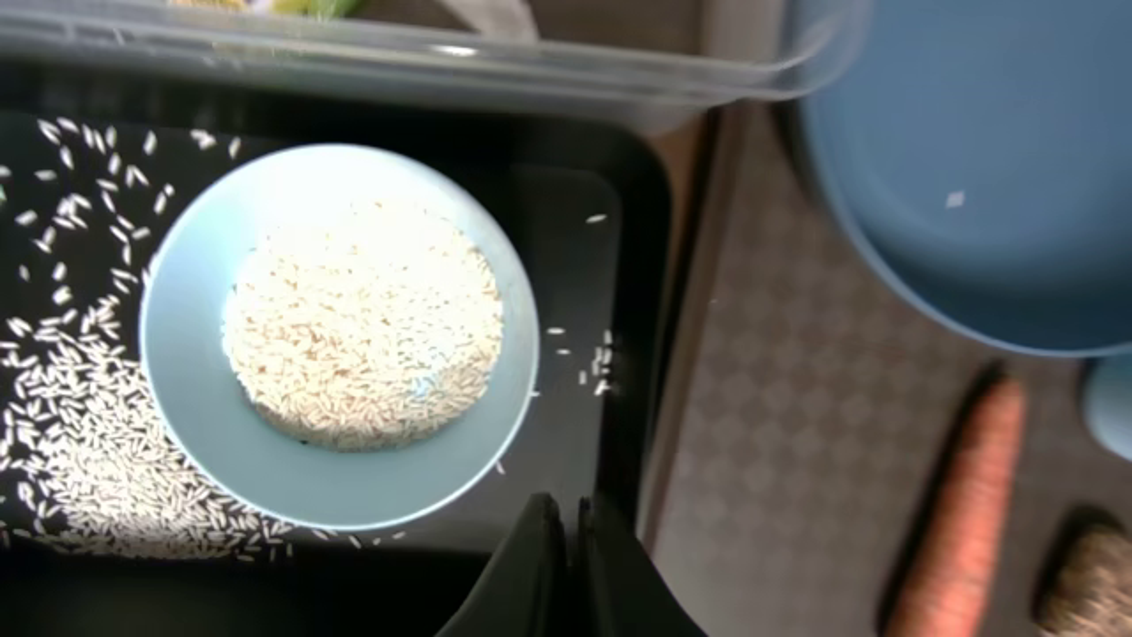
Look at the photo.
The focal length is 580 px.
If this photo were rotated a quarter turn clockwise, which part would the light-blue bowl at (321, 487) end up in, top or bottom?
top
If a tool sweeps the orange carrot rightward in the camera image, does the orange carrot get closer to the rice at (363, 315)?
no
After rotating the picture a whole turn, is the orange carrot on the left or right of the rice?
right
